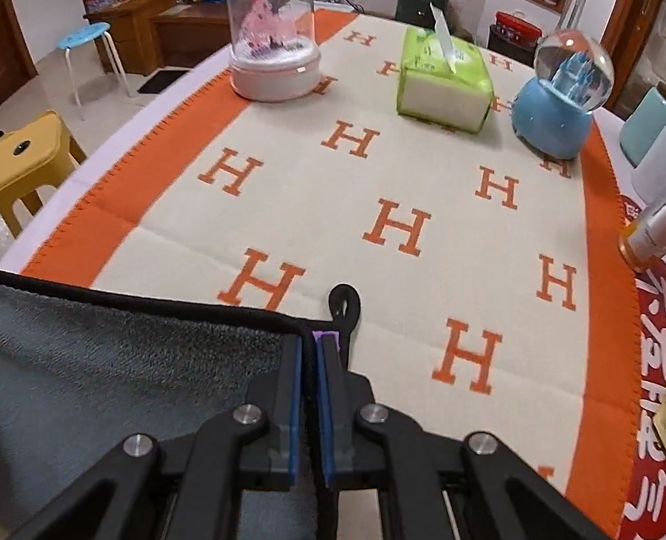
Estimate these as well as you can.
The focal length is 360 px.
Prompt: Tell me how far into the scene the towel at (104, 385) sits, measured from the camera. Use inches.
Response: The camera is 6.6 in from the towel at (104, 385).

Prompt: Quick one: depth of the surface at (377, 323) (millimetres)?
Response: Close to 227 mm.

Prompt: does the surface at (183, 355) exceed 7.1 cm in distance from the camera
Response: Yes

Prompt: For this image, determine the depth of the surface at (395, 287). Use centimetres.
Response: It's 24.1 cm away.

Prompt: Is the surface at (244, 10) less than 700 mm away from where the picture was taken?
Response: Yes

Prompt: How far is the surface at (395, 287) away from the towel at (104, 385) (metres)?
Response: Estimated: 0.199 m.

